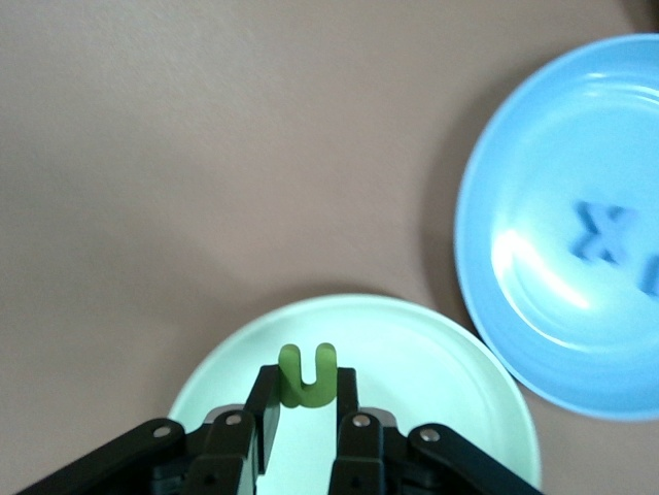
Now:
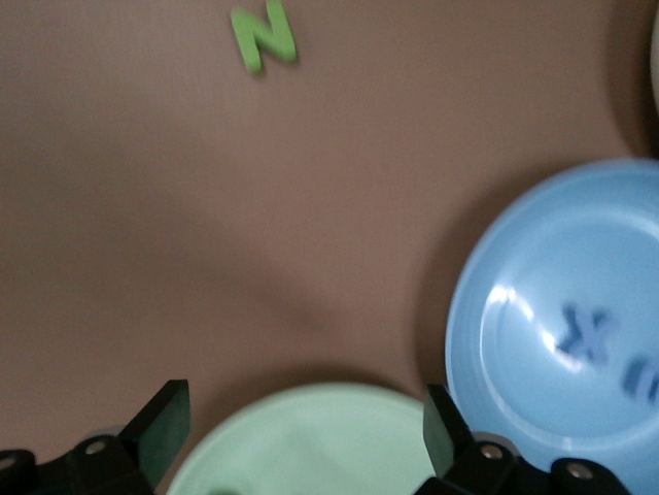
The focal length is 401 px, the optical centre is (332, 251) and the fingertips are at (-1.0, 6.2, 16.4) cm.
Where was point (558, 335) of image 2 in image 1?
[573, 239]
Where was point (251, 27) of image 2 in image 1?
out of view
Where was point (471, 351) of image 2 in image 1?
[483, 264]
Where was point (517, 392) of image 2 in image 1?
[534, 305]
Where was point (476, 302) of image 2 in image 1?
[483, 216]
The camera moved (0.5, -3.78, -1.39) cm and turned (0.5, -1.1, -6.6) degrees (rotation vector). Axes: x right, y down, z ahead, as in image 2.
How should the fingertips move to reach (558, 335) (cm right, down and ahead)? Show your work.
Match in image 1: (573, 239)
Lens distortion: small
With the camera's turn undone = (573, 239) rotated by (-0.5, 1.1, 6.6) degrees = (583, 271)
Disparity in y = 271 − 335 = -64 px
Pixels from centre = 271 − 251 = 20 px
Depth = (focal length × move down − pixels from centre × move ahead) / disparity = (401 × (-3.78) − 20 × (-1.39)) / (-64) = (-1515.78 − (-27.8)) / (-64) = -1487.98 / (-64) = 23.2 cm
Right of the camera ≈ 13.2 cm
Down from the camera ≈ 4.9 cm
From the fingertips = (right, down, depth) − fingertips = (13.2, 4.9, 23.2) − (-1.0, 6.2, 16.4) = (14.2, -1.3, 6.8) cm
Between the fingers? no
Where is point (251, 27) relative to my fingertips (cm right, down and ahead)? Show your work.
Match in image 1: out of view, so can't triangulate
Estimated depth ≈ 21.6 cm
Right of the camera = (x − centre x) × depth / focal length = (251 − 332) × 21.6 / 401 = -4.4 cm
Down from the camera = (y − centre y) × depth / focal length = (27 − 251) × 21.6 / 401 = -12.1 cm
From the fingertips = (right, down, depth) − fingertips = (-4.4, -12.1, 21.6) − (-1.0, 6.2, 16.4) = (-3.4, -18.3, 5.2) cm
Between the fingers? no
